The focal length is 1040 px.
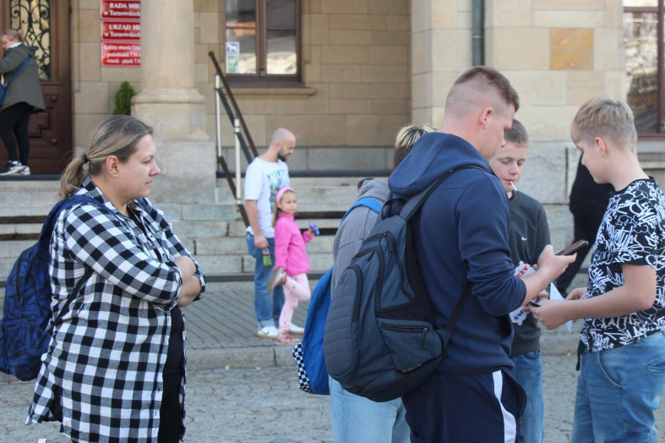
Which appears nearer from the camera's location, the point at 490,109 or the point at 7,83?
the point at 490,109

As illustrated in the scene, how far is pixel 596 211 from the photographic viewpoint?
817cm

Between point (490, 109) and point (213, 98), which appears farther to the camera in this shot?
point (213, 98)

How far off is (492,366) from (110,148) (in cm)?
139

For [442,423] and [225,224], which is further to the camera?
[225,224]

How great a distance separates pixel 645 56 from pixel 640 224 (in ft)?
34.6

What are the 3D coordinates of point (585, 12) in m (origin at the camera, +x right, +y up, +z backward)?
(2.97, 2.45, -12.17)

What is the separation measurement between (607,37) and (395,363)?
10.1 m

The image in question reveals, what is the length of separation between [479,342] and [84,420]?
49.2 inches

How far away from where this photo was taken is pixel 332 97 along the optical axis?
595 inches

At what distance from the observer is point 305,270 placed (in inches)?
319

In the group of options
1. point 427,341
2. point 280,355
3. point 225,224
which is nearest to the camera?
point 427,341

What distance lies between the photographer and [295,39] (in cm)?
1516

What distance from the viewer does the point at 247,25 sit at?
15.0m

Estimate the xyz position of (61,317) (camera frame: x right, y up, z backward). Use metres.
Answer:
(-0.86, -0.30, -3.32)

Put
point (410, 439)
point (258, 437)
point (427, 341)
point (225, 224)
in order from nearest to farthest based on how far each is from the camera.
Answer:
point (427, 341) → point (410, 439) → point (258, 437) → point (225, 224)

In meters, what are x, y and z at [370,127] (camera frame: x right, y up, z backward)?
(0.56, 1.38, -15.29)

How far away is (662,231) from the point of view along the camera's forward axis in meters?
3.48

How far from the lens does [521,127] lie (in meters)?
4.16

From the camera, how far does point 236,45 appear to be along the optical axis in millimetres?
14967

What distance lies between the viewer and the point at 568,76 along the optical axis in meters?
12.1

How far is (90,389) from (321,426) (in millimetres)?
3003

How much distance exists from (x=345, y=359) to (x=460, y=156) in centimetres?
66
